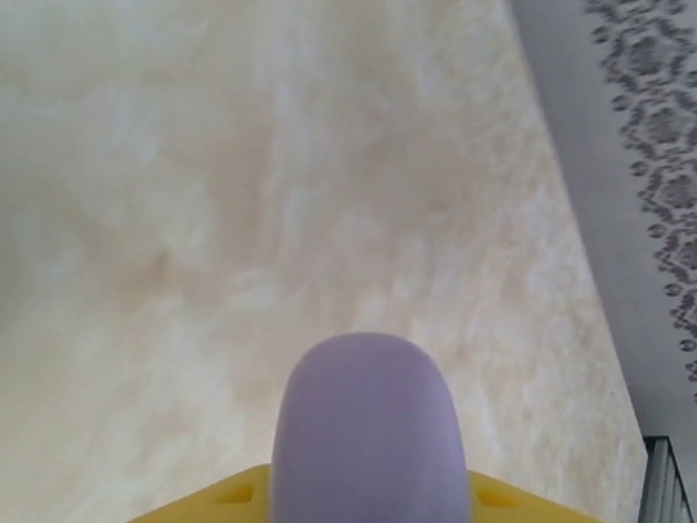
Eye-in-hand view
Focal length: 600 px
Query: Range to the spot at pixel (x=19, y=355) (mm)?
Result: approx. 128 millimeters
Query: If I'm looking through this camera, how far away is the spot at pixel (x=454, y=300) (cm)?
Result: approx. 28.9 centimeters
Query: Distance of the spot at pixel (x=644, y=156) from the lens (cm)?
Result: approx. 51.5 centimeters
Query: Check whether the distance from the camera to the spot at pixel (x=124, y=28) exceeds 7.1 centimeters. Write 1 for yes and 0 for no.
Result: 1
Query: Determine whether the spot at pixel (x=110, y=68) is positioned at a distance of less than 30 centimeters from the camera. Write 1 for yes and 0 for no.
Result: 1
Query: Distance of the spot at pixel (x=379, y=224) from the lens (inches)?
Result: approx. 9.9 inches
